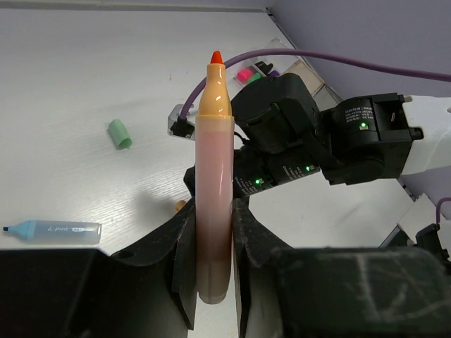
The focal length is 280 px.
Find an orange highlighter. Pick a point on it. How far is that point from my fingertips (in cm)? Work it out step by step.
Where the fingertips would meet: pixel (216, 203), depth ≈ 14.9 cm
Orange highlighter: pixel (215, 124), depth ≈ 10.0 cm
Ahead = object depth − fingertip depth = 10.0 − 14.9 = -4.9 cm
Right of the fingertips ≈ 0.1 cm
Down from the fingertips ≈ -3.4 cm
Total distance = √(ahead² + right² + down²) = √((-4.9)² + 0.1² + (-3.4)²) = 6.0 cm
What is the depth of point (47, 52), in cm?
44.8
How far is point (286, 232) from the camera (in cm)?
48.7
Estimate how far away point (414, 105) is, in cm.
24.6
